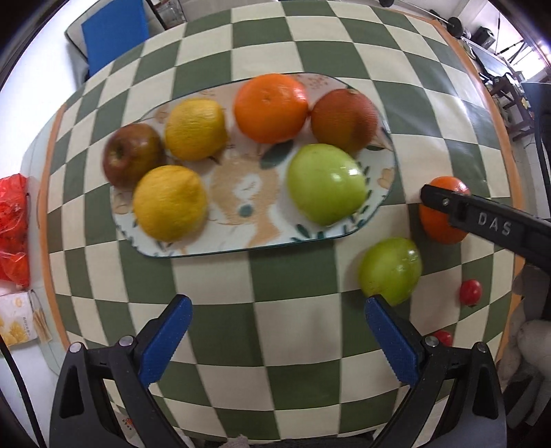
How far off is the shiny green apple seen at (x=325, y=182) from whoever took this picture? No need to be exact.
Its depth is about 126 mm.
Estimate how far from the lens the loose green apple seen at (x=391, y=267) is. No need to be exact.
Approximately 136 mm.
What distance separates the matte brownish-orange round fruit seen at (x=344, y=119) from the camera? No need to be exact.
It's 122 mm away.
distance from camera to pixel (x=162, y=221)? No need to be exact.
The depth is 127 mm.
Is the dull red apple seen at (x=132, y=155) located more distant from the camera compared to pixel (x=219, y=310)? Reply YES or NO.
NO.
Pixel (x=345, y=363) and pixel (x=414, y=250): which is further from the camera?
Pixel (x=345, y=363) lies farther out.
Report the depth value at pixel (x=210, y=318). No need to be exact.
Roughly 189 mm.
